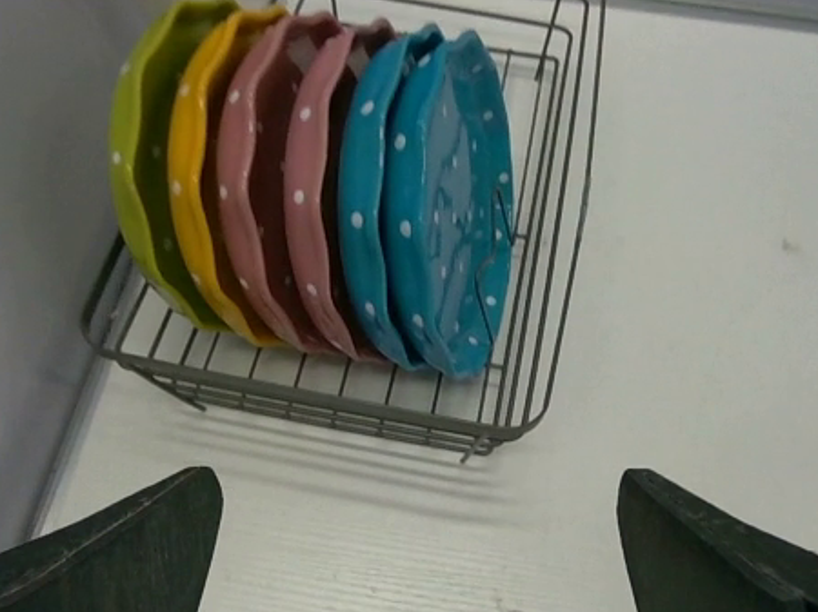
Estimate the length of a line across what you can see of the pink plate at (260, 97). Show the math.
Real size: about 15.7 cm
Edges: (272, 330), (281, 20)
Apparent size = sqrt((281 - 272)^2 + (330 - 20)^2) = 310 px
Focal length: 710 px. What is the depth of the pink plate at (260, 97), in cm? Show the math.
Depth = focal length * real size / apparent size = 710 * 15.7 / 310 = 36.0 cm
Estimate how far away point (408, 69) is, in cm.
34.9
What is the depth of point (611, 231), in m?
0.541
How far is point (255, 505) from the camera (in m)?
0.444
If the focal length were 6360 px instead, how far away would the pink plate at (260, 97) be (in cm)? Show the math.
Depth = focal length * real size / apparent size = 6360 * 15.7 / 310 = 322.1 cm
